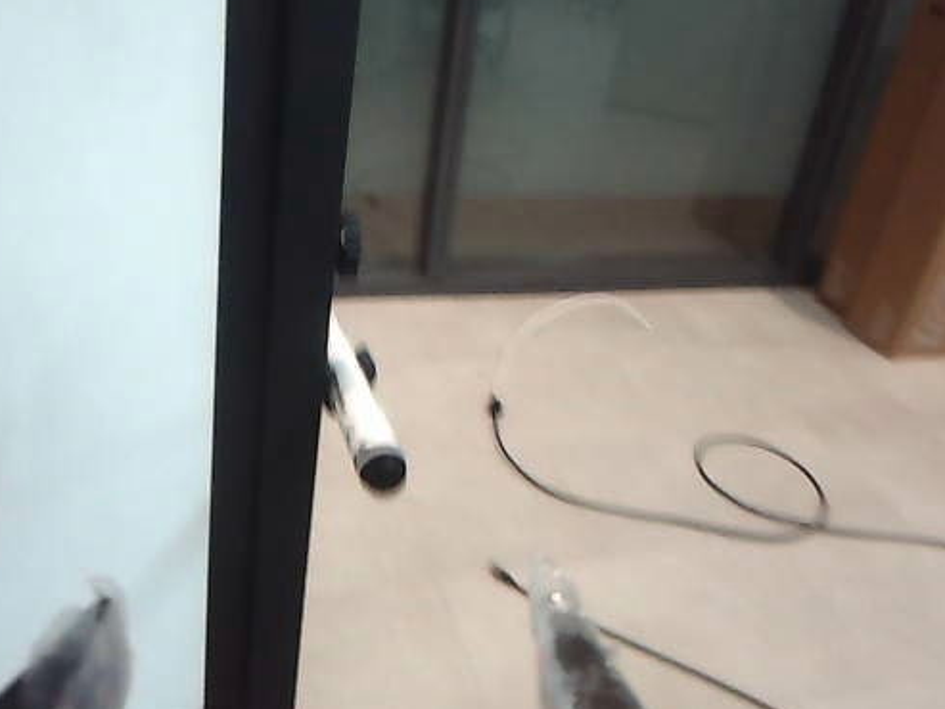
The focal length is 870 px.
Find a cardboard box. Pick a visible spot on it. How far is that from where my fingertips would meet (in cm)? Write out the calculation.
Where the fingertips would meet: pixel (330, 612), depth ≈ 9.6 cm
Cardboard box: pixel (938, 161), depth ≈ 215.5 cm
Forward = object depth - fingertip depth = 215.5 - 9.6 = 205.9 cm
Right of the fingertips ≈ 130.4 cm
Down from the fingertips ≈ -31.1 cm
Straight-line distance = √(forward² + right² + down²) = √(205.9² + 130.4² + (-31.1)²) = 245.7 cm
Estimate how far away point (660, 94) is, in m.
2.193
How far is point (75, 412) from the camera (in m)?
0.295
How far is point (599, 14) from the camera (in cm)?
204.6
